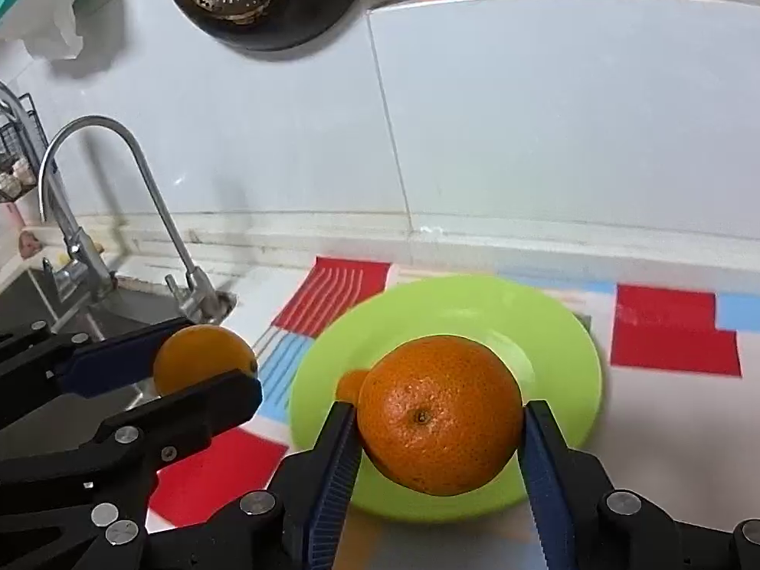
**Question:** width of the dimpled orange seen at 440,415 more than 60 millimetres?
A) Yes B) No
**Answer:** B

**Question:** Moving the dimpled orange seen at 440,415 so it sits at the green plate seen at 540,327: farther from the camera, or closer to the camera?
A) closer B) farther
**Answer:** B

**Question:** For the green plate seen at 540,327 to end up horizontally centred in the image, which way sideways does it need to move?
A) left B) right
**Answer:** A

